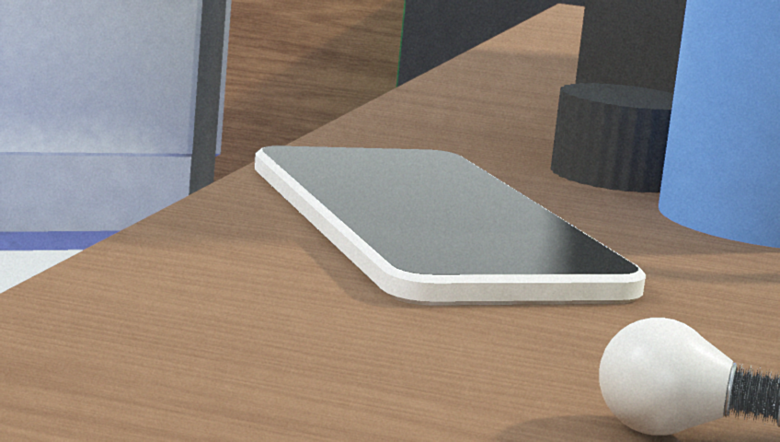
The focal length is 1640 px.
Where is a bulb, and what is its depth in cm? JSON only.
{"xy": [679, 380], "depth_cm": 33.6}
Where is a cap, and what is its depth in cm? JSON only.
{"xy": [612, 136], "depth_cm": 58.1}
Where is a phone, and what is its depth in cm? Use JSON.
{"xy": [444, 229], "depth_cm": 47.1}
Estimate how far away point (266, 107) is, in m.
3.049
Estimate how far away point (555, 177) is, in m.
0.596
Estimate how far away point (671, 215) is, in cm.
54.6
